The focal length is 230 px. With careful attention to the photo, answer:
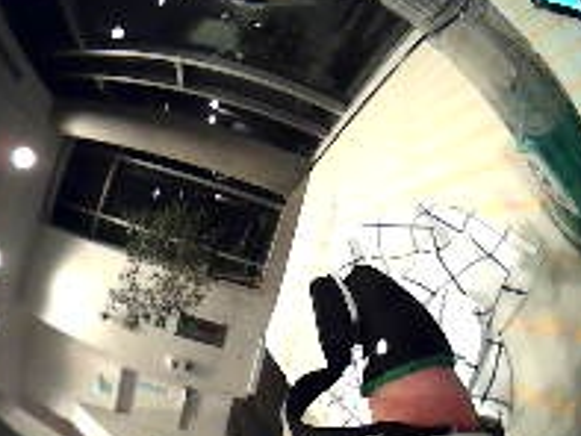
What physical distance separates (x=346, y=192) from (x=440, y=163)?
0.351 metres

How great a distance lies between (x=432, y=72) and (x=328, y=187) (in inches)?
20.31

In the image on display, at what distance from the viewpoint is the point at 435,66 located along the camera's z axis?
41.7 cm

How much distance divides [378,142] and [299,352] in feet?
2.051

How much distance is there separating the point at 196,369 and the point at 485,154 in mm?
3173

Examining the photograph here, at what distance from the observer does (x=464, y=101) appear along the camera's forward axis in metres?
0.313

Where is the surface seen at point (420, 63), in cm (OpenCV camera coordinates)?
(33.0, -41.0, 48.3)

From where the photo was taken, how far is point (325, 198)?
0.846 m

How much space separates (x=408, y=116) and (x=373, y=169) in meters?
0.158

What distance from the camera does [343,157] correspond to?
812 mm

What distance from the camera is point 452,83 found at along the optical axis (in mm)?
350

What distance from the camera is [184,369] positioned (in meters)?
2.232

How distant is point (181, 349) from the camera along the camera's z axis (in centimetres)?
231.7

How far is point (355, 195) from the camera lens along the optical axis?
614mm

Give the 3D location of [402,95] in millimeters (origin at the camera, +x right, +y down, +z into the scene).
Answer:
(290, -328, 532)

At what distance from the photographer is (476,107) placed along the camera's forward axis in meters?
0.284

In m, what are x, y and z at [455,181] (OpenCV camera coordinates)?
(0.245, -0.062, 0.297)
